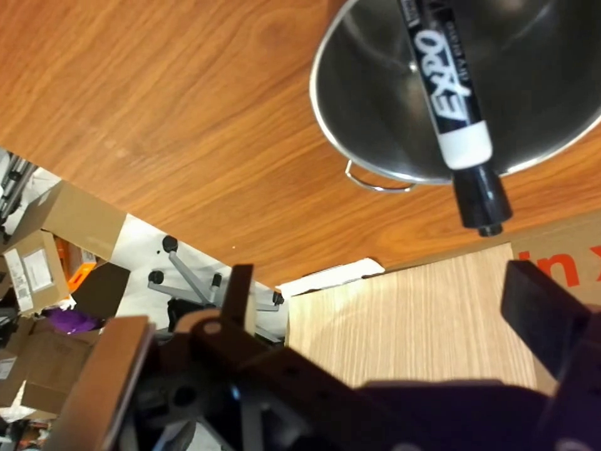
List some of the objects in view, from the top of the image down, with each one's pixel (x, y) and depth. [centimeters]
1. open cardboard box: [67, 212]; 144.9 cm
2. orange object: [81, 262]; 148.6 cm
3. light wooden board: [440, 321]; 35.1 cm
4. purple plastic bag: [69, 321]; 218.3 cm

